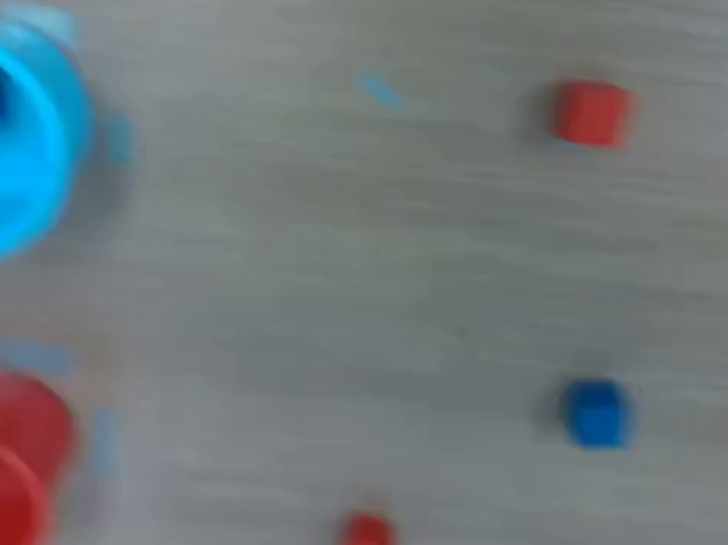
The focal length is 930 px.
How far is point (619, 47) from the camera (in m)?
0.426
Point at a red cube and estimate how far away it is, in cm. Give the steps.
Position in the image: (596, 111)
Endpoints: (591, 146), (597, 83)
Size in pixels = sqrt((597 - 591)^2 + (146 - 83)^2) = 63 px
Actual size ≈ 2.8 cm
Depth = focal length * actual size / size in pixels = 930 * 2.8 / 63 = 41.3 cm
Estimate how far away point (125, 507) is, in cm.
53.2
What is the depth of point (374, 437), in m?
0.512
